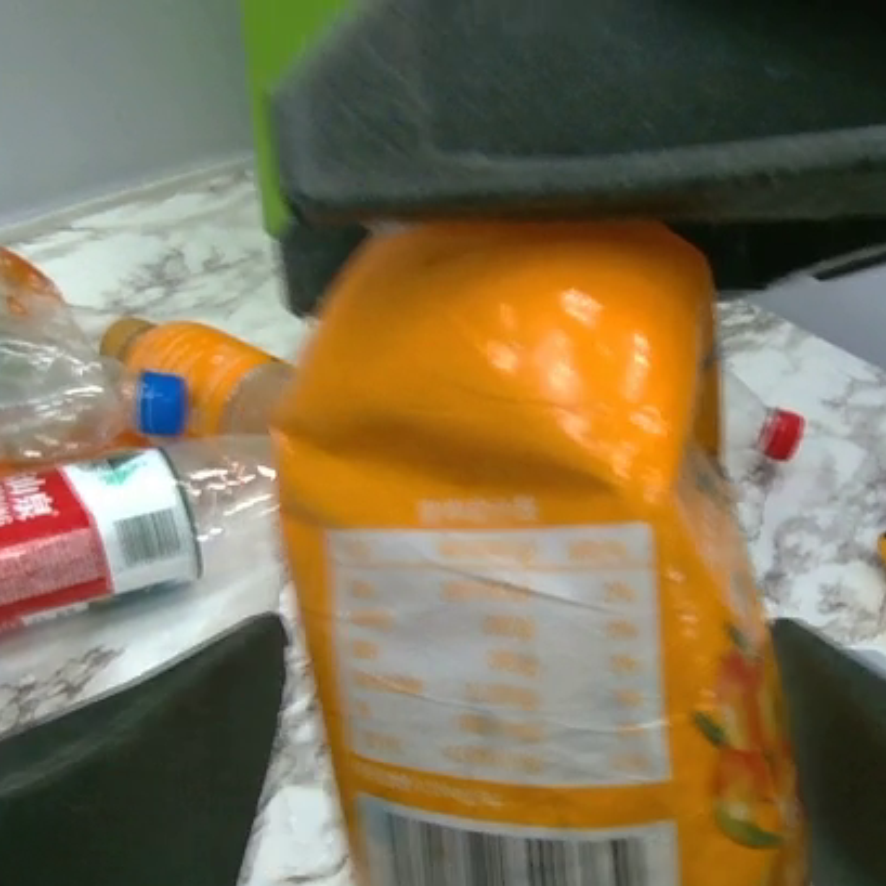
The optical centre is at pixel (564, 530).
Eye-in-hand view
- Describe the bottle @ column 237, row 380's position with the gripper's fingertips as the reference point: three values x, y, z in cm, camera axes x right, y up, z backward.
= -15.6, 9.4, -27.3
